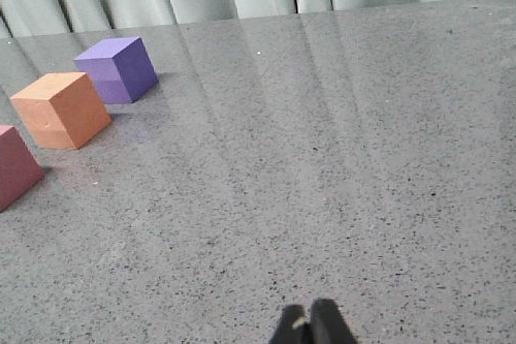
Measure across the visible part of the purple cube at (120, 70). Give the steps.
Physical size ≈ 8.6 cm
Edge pixels: (101, 41), (138, 97)
Size in the image = √((138 − 101)² + (97 − 41)²) = 67 px
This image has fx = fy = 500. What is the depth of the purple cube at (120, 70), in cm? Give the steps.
Depth = focal length × physical size ÷ size in the image = 500 × 8.6 ÷ 67 = 64.2 cm
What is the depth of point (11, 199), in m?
0.49
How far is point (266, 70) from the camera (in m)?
0.62
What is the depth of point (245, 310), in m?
0.31
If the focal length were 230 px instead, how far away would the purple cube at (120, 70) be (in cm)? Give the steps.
Depth = focal length × physical size ÷ size in the image = 230 × 8.6 ÷ 67 = 29.5 cm
